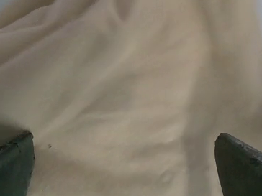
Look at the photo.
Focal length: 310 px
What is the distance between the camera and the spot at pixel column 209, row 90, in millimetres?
243 millimetres
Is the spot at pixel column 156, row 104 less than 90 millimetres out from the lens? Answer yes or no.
no
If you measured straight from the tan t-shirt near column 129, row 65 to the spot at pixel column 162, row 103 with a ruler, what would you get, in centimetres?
4.1 centimetres
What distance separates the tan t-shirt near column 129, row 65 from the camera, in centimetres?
18.9 centimetres
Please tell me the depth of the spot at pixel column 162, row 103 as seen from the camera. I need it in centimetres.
21.4 centimetres
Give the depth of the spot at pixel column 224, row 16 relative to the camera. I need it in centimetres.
23.0 centimetres
